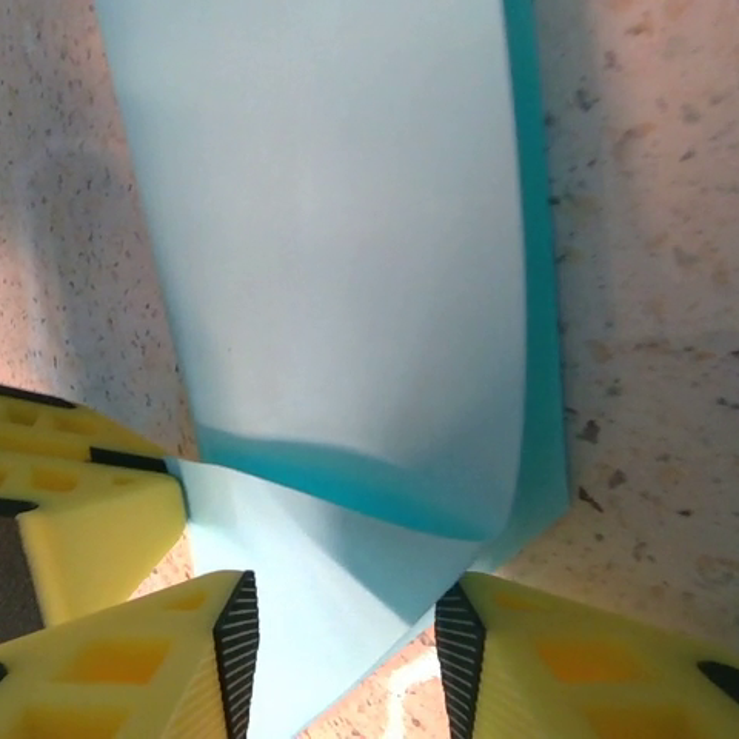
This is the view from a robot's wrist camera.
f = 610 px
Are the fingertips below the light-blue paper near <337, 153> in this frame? Yes.
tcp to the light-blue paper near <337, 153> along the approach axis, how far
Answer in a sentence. The approach-axis offset between the TCP and the light-blue paper near <337, 153> is 38 mm.
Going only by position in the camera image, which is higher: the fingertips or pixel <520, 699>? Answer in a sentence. In the camera image, the fingertips appear higher than pixel <520, 699>.
